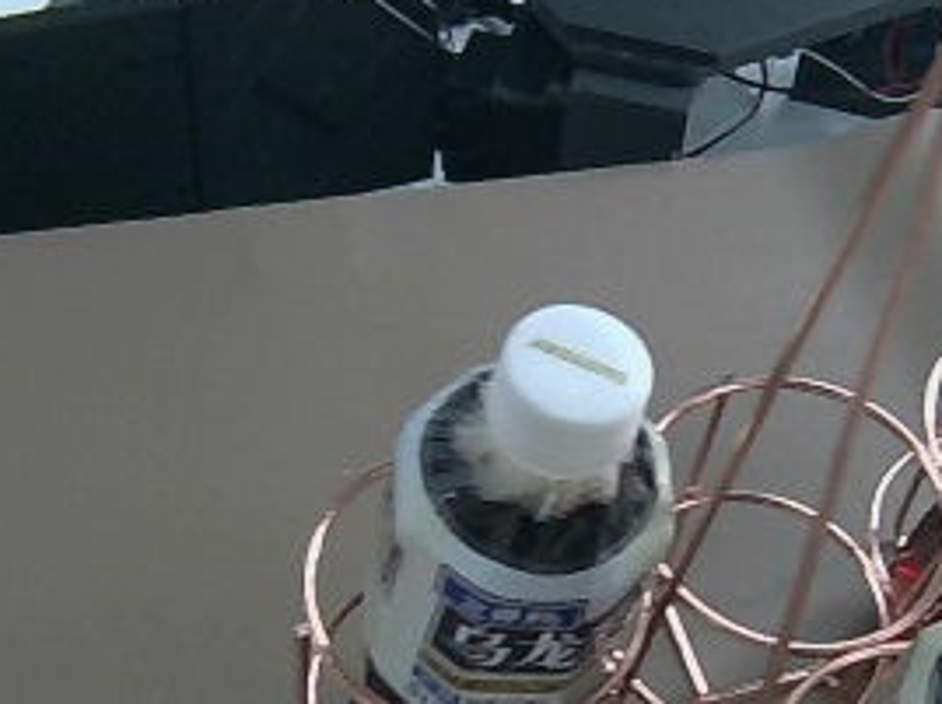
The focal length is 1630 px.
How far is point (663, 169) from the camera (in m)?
0.650
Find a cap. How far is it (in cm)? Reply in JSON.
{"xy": [565, 404], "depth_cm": 33.8}
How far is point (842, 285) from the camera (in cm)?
62.8
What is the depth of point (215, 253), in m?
0.606
